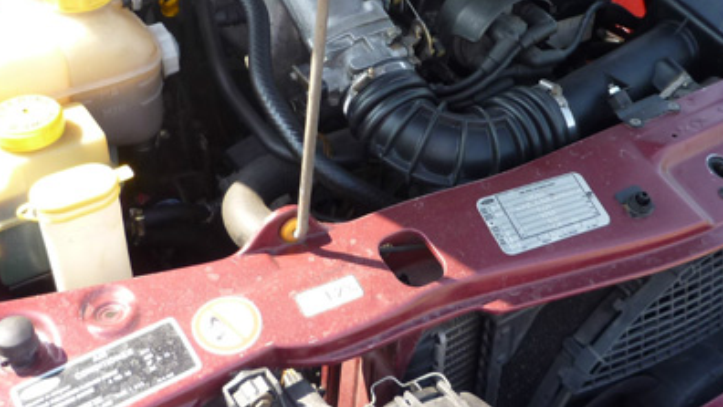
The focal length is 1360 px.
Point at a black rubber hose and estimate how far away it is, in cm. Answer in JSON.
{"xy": [283, 108], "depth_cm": 108.5}
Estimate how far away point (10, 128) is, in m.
0.99
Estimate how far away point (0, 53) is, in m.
1.04
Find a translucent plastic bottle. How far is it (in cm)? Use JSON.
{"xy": [20, 62], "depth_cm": 104.3}
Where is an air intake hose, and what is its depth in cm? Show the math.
Pixel: (506, 114)
Edges: (371, 146), (692, 59)
Size in the image = √((692 - 371)² + (146 - 59)²) = 333 px
Real size ≈ 26.0 cm
Distance from the camera = focal length · real size / size in the image = 1360 · 26.0 / 333 = 106.2 cm
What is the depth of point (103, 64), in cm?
108.0
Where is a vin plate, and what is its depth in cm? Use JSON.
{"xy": [103, 382], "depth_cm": 86.0}
